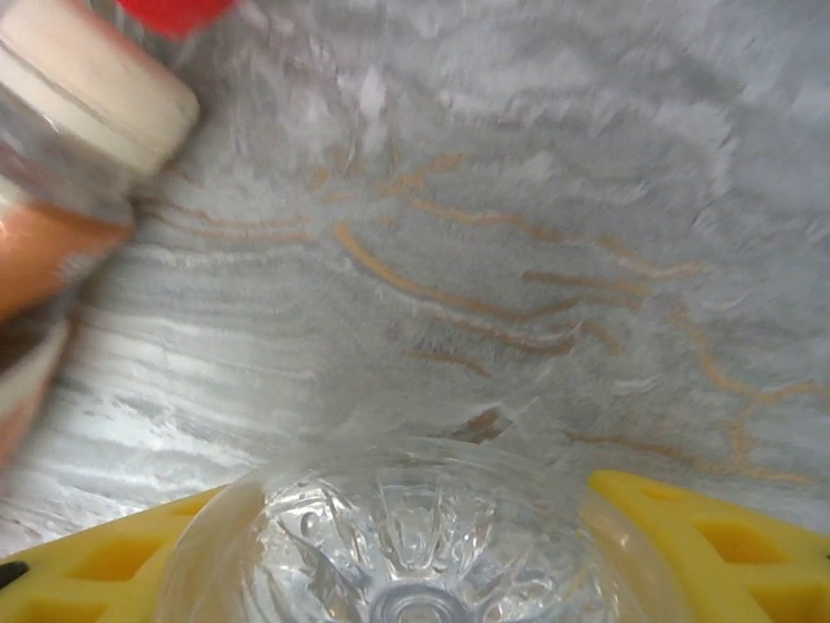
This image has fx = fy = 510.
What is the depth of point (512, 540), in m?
0.08
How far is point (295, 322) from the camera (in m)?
0.11
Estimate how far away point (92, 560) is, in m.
0.07
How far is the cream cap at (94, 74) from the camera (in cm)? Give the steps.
Real size ≈ 1.9 cm
Endpoints: (55, 125), (125, 37)
Size in pixels = √((125 − 55)² + (125 − 37)²) = 112 px
Distance from the camera = focal length × real size ÷ size in pixels = 510 × 1.9 ÷ 112 = 8.7 cm
